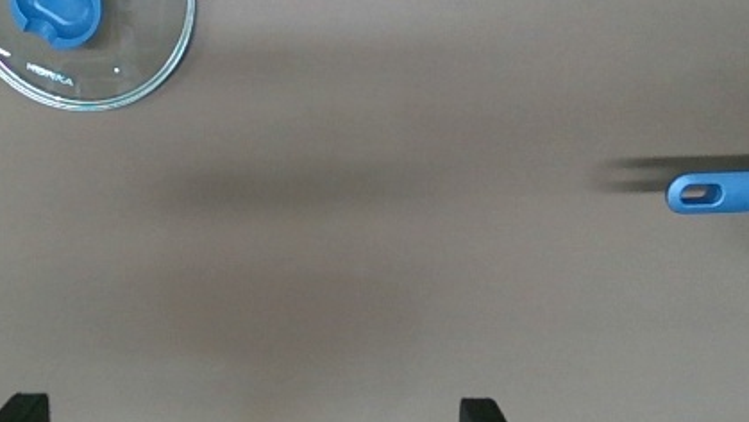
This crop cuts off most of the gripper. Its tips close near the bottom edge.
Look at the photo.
Q: how much further forward from the fingertips to the blue lid knob
[a] 17 centimeters
[b] 60 centimeters
[c] 32 centimeters
[d] 9 centimeters
A: c
Q: Find the gripper-frame vertical offset from the pointing axis to the blue lid knob.
[a] down: 13 centimeters
[b] up: 13 centimeters
A: b
Q: Where does the blue lid knob sit laterally compared with the fingertips?
[a] right: 16 centimeters
[b] left: 16 centimeters
A: b
